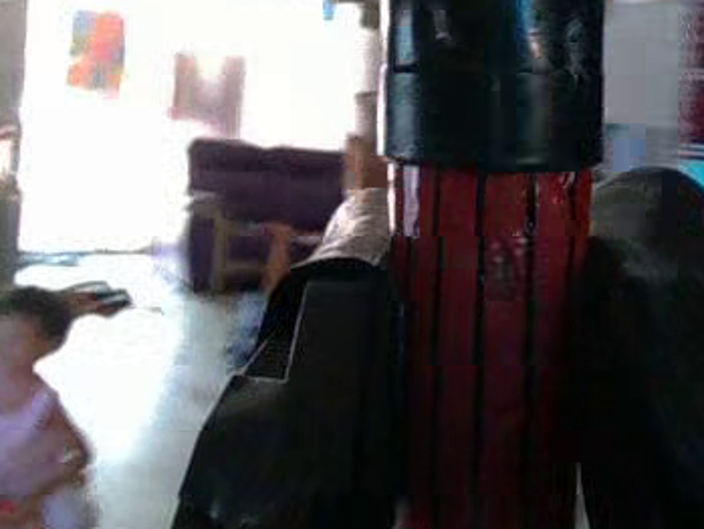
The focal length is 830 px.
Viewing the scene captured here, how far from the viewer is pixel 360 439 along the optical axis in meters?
0.07

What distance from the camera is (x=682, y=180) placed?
104 mm

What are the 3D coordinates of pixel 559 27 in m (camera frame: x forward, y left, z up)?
(0.074, -0.019, 0.022)

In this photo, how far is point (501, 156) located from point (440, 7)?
0.049 feet

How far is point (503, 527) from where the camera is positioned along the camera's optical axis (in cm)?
8.7

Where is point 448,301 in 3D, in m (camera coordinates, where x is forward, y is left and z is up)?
(0.081, -0.010, -0.004)

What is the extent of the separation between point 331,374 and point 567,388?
0.03 metres

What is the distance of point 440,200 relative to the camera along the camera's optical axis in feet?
0.26

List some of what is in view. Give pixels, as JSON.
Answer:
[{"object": "floor", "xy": [172, 416]}]

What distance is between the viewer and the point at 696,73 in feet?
1.66

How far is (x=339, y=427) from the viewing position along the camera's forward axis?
0.07 m

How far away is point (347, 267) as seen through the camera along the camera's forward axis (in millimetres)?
83

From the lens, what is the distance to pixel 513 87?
0.07 metres
